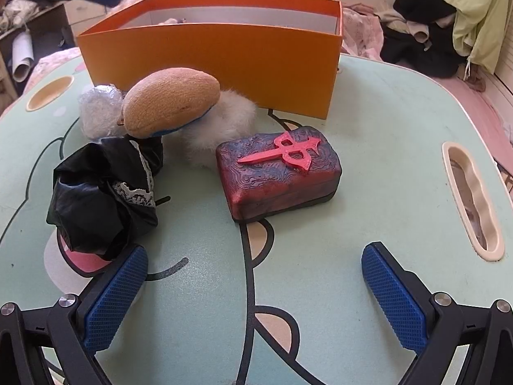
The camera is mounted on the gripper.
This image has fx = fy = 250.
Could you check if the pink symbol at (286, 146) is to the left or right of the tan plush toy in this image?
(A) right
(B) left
(A) right

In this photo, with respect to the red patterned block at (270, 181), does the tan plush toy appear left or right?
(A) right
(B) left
(B) left

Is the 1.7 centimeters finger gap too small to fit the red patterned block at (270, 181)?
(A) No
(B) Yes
(B) Yes

